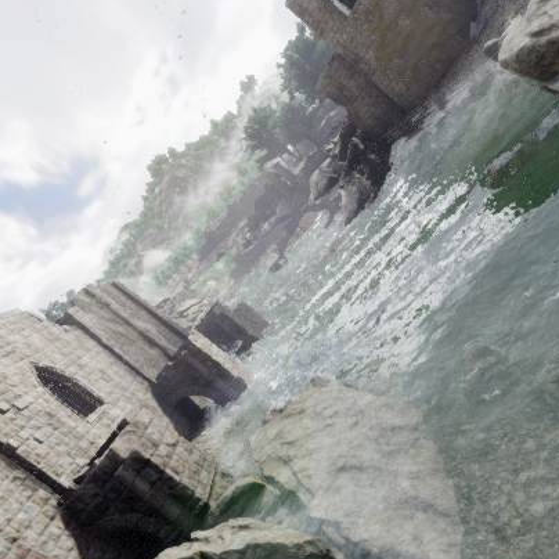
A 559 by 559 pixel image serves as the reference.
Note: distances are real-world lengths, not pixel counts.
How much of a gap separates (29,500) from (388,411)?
31.2 ft

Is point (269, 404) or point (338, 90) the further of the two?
point (338, 90)

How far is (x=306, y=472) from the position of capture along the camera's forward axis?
959 centimetres

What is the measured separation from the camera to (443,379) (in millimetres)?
10321

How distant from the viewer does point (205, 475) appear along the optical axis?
12.1 m

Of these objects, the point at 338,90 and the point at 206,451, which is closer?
the point at 206,451

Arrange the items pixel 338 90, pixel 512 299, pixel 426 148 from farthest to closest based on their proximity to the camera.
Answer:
pixel 338 90, pixel 426 148, pixel 512 299

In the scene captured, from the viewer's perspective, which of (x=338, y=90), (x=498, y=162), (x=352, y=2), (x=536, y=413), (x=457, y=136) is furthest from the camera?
(x=338, y=90)

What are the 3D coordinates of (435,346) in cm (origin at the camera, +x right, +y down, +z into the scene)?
(382, 176, 1145)

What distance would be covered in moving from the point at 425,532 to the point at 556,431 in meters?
2.54

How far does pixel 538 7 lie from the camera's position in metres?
15.7

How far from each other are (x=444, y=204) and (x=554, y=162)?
249 inches

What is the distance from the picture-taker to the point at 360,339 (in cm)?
1596

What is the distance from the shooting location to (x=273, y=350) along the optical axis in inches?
927

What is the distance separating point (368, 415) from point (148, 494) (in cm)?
609

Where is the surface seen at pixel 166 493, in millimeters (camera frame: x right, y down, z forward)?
(-3035, 5754, 11031)

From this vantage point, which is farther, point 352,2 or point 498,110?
point 352,2

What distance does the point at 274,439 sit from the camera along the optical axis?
1192 centimetres

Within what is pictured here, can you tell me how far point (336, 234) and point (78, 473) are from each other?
25.6 metres

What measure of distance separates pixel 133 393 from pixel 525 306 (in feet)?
51.8

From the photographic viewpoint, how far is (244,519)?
7.64 m

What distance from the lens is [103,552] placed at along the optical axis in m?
10.8

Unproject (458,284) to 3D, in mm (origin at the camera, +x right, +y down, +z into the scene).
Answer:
(5247, 259, 13945)
